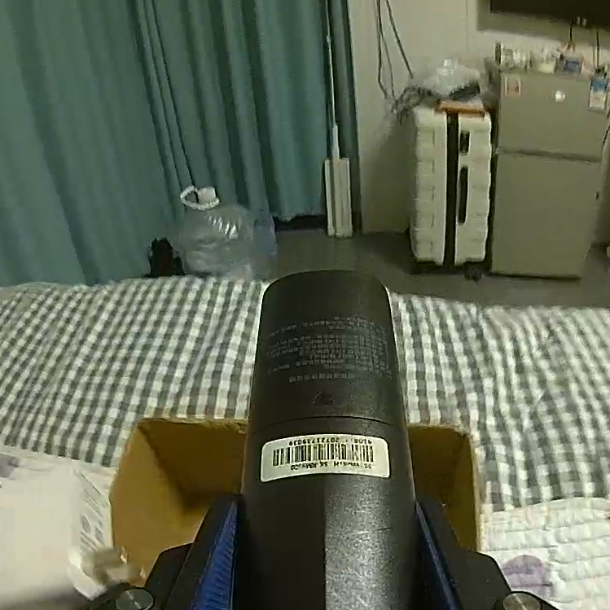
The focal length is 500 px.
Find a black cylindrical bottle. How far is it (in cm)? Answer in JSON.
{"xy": [329, 360], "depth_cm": 12.4}
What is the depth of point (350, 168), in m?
2.090
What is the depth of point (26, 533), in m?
0.138
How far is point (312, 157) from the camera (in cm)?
210.5
